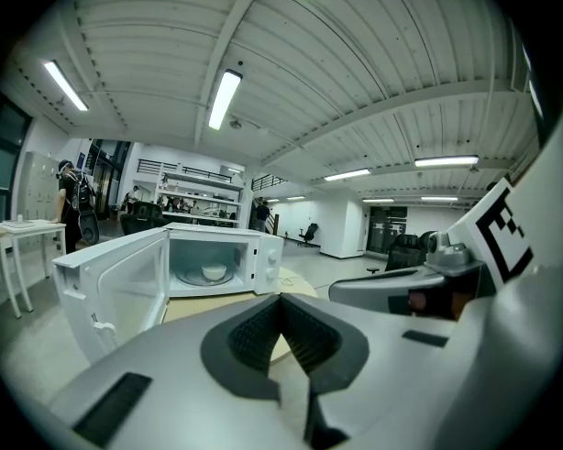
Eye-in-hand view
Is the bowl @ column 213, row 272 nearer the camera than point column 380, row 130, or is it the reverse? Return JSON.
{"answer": "bowl @ column 213, row 272"}

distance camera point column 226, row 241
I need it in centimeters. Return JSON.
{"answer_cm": 48.4}

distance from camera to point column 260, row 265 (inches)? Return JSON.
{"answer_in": 21.2}

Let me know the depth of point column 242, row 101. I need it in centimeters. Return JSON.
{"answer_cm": 174.4}

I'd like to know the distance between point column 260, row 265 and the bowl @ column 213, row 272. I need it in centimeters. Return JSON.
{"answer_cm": 19.5}

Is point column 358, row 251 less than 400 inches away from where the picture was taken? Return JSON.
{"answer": true}

